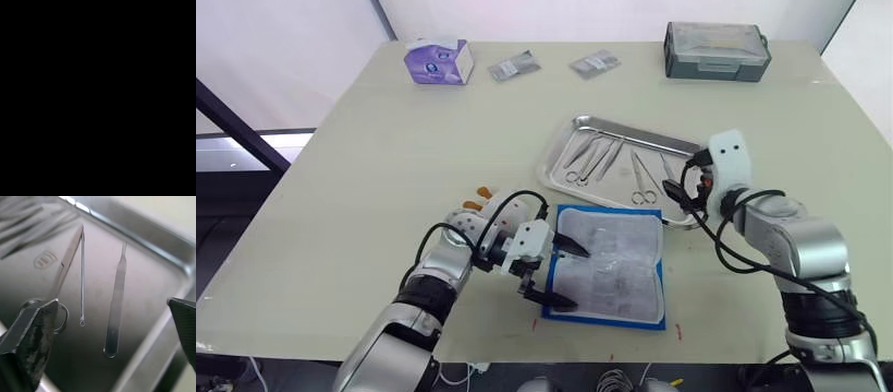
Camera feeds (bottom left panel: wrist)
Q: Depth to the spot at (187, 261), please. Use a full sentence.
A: The depth of the spot at (187, 261) is 16.2 centimeters.
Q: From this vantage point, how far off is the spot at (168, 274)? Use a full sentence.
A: Looking through the camera, the spot at (168, 274) is about 15.8 centimeters away.
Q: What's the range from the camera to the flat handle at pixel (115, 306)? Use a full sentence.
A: The depth of the flat handle at pixel (115, 306) is 14.2 centimeters.
